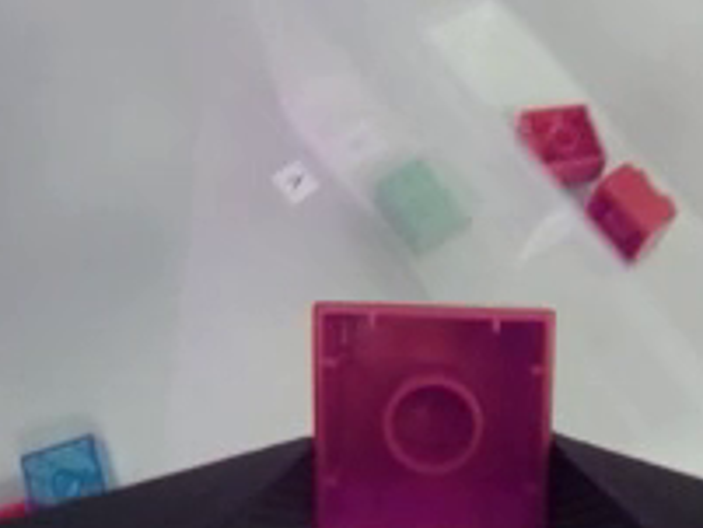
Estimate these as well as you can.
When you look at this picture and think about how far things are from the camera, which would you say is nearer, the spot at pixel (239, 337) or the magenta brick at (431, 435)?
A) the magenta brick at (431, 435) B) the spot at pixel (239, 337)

A

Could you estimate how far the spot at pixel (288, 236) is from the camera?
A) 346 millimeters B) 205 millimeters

A

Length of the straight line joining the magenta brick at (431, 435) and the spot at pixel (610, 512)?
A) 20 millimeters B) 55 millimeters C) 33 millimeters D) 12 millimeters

C

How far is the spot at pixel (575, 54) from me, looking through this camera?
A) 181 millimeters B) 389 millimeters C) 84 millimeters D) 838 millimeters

B

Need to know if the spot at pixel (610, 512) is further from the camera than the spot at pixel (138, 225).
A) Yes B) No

B

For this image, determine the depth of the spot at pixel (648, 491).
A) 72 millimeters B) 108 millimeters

A

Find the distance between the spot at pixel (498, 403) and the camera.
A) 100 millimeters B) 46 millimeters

A

